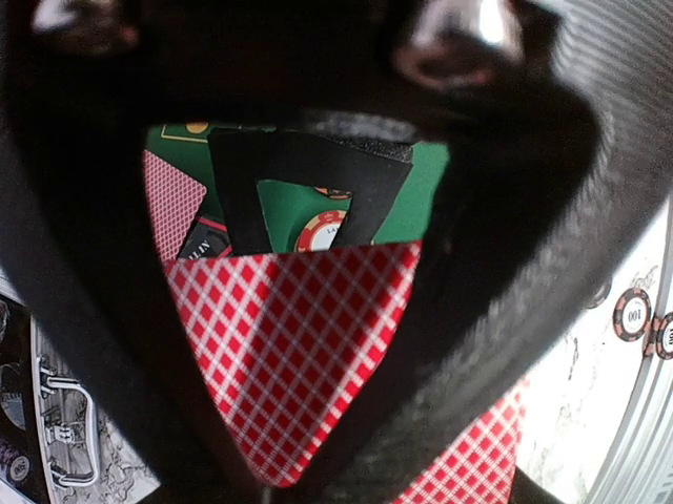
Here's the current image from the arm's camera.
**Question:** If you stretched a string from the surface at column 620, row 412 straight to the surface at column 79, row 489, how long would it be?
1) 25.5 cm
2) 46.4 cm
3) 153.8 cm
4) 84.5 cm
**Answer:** 2) 46.4 cm

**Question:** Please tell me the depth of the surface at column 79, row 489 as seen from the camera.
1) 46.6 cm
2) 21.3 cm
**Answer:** 2) 21.3 cm

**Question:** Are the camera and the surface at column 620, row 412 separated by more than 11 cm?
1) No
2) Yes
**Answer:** 2) Yes

